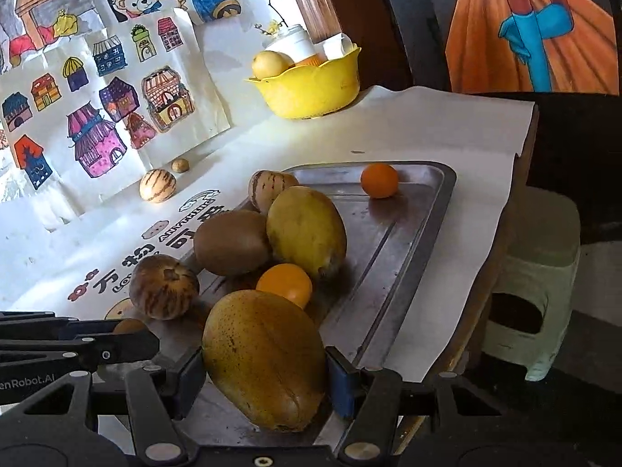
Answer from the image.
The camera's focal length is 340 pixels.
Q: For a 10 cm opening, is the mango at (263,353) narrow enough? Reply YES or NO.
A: YES
